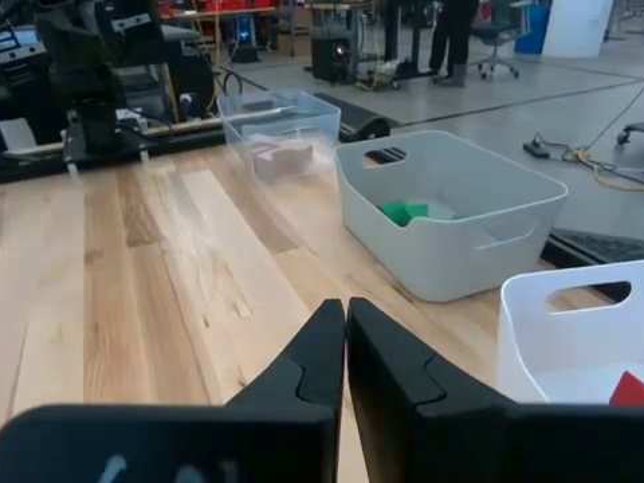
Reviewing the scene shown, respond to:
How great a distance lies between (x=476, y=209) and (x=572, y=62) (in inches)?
249.70

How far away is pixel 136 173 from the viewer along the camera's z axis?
64.3 centimetres

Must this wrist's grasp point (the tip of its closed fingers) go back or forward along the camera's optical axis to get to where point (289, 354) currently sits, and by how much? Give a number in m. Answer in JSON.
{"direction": "back", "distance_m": 0.036}

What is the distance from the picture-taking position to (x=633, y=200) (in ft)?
8.453

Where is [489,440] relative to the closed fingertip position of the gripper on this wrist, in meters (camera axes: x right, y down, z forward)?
(0.010, -0.001, -0.070)

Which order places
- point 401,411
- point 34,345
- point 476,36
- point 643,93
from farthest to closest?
point 476,36 → point 643,93 → point 34,345 → point 401,411

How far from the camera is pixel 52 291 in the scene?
38.8 centimetres

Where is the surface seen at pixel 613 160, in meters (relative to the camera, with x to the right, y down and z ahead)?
(2.050, -0.572, 3.097)

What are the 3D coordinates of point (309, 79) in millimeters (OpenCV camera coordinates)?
(-166, -2024, 5383)

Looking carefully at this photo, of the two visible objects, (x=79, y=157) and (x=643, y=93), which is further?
(x=643, y=93)

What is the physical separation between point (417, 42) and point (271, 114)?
517.5 cm

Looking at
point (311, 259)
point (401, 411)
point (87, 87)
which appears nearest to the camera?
point (401, 411)

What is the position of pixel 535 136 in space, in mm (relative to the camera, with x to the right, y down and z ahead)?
(1739, -859, 3570)

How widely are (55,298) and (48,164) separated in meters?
0.357

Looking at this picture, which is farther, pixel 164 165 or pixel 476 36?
pixel 476 36

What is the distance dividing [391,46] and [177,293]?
5.599 meters

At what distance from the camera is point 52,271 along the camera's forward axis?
1.365 feet

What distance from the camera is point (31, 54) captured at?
0.468 metres

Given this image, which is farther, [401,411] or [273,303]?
[273,303]

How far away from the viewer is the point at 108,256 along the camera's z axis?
0.439 m

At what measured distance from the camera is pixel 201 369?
30.6cm

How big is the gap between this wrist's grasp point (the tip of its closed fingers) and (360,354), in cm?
2.5

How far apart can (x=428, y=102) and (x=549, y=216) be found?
180.81 inches

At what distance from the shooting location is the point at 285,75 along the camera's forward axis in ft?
17.889

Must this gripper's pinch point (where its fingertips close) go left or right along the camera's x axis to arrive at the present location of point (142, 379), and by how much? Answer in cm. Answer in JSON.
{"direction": "left", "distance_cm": 13.3}

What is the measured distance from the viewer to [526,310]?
0.888 feet

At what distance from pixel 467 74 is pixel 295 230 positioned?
5.883 metres
